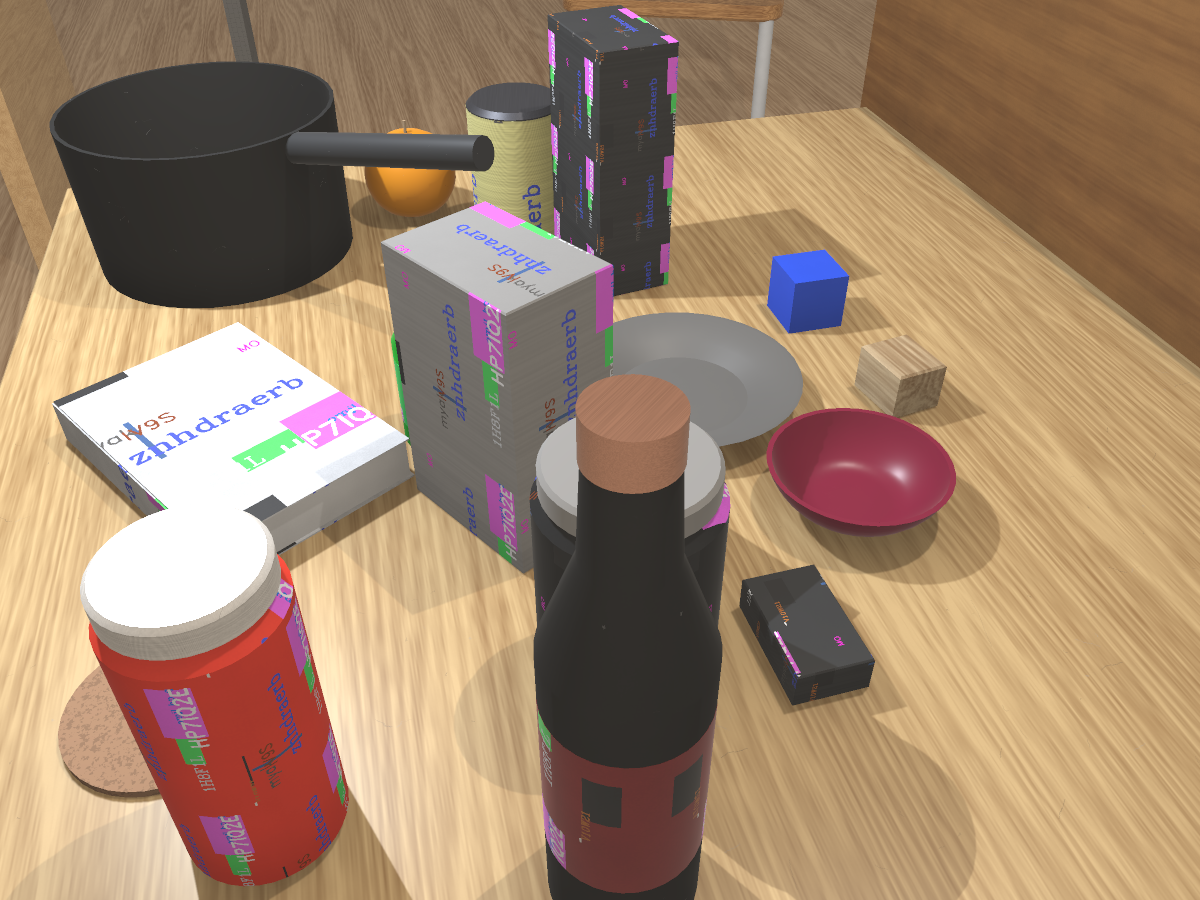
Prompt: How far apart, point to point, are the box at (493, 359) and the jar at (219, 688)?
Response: 19.4 cm.

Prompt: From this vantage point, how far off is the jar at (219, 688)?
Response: 33.1 cm.

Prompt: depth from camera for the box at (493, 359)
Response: 46.6 cm.

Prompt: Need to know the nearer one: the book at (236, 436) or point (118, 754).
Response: Point (118, 754).

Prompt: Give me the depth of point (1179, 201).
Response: 68.5 cm.

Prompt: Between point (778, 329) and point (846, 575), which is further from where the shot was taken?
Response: Point (778, 329).

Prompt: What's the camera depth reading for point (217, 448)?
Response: 58.1 cm.

